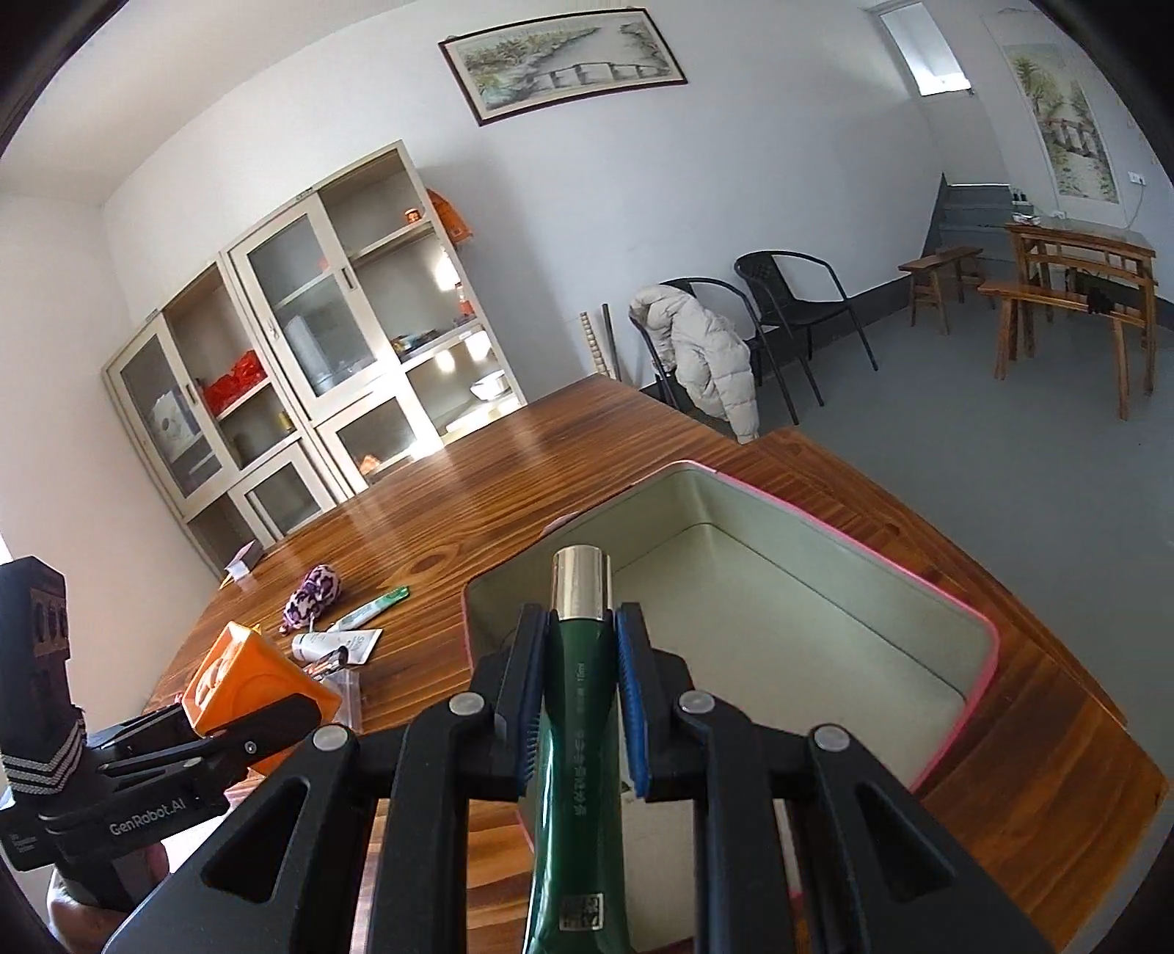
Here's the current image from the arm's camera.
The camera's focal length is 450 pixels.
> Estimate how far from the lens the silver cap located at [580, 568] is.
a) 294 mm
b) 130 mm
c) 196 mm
b
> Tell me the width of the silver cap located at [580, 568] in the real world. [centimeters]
1.6 cm
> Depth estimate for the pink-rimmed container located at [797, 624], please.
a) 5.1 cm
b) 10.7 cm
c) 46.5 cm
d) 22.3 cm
d
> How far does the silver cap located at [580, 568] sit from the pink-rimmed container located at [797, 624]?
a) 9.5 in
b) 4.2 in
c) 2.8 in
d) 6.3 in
d
